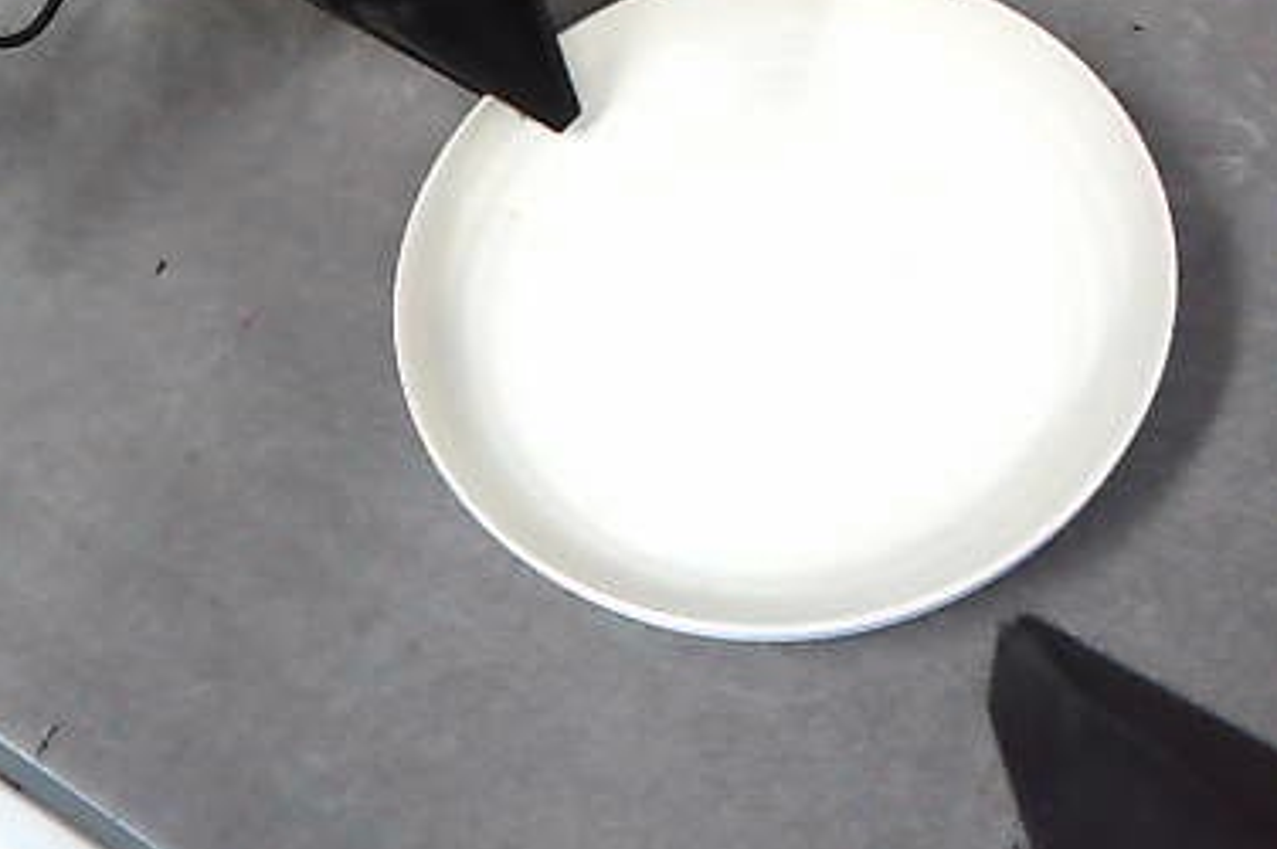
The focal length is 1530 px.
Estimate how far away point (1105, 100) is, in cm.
40.8
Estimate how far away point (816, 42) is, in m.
0.460
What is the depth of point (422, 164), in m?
0.503
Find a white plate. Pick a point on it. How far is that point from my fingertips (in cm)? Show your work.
Where the fingertips would meet: at (440, 668), depth: about 12.3 cm
White plate: at (776, 348), depth: about 43.1 cm
Ahead = object depth - fingertip depth = 43.1 - 12.3 = 30.8 cm
Right of the fingertips: about 9.7 cm
Down from the fingertips: about -1.6 cm
Total distance = sqrt(ahead^2 + right^2 + down^2) = sqrt(30.8^2 + 9.7^2 + (-1.6)^2) = 32.3 cm
